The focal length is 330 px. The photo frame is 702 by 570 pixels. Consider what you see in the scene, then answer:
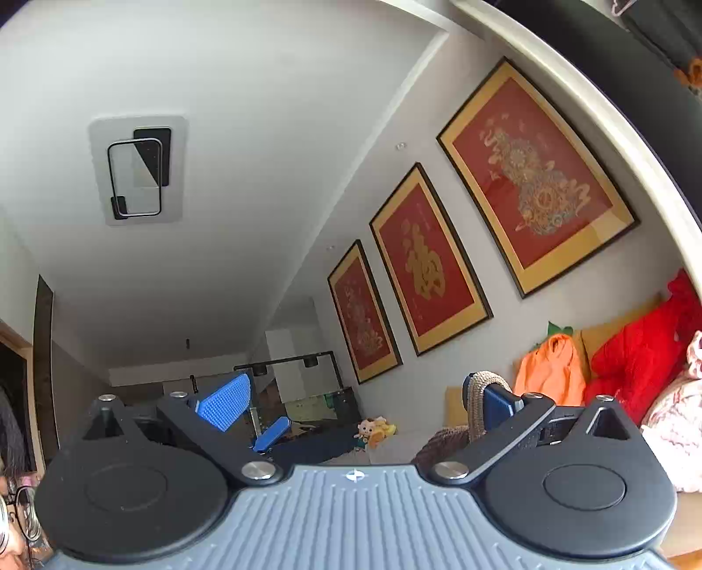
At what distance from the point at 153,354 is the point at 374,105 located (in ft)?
16.150

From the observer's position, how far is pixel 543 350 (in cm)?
123.1

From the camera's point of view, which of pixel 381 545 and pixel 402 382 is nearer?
pixel 381 545

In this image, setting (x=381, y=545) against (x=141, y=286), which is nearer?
(x=381, y=545)

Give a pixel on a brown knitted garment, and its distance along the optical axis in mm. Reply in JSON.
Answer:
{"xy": [479, 407], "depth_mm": 106}

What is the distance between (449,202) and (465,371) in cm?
97.4

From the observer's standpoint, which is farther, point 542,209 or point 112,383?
point 112,383

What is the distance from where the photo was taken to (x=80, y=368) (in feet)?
11.440

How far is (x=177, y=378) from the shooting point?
5259 mm

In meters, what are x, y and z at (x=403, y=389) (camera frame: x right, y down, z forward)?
(0.349, 0.666, 2.303)

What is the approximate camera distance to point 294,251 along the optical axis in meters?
3.026

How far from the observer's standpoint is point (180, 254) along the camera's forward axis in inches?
103.34

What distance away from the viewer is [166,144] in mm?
1593

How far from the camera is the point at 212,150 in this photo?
1.770 m

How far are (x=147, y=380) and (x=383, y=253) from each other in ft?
16.749

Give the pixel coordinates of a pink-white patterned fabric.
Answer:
[675, 416]

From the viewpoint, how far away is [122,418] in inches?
2.54

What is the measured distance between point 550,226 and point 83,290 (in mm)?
3916

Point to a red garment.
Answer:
(636, 350)

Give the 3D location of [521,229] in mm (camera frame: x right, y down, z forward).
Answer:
(782, -318, 1378)
